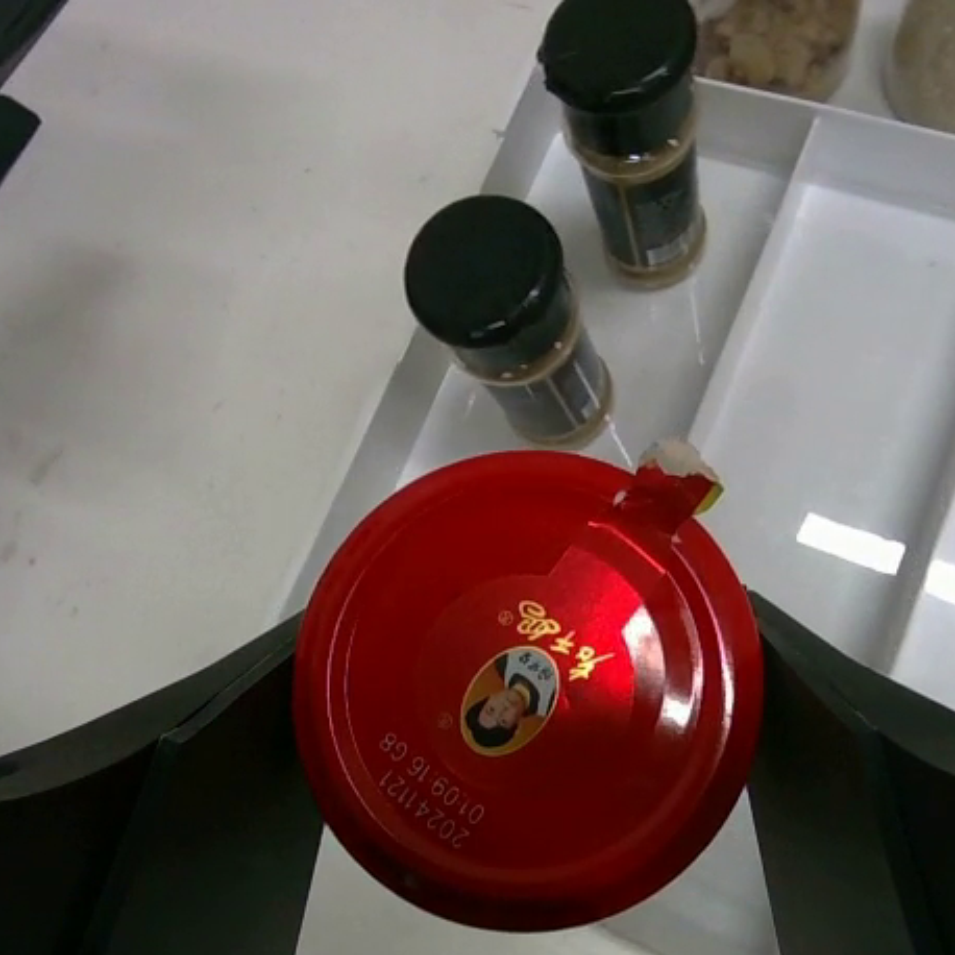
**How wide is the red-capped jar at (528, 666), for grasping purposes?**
0.061m

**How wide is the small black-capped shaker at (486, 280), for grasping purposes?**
0.036m

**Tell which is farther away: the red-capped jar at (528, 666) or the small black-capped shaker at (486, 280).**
The small black-capped shaker

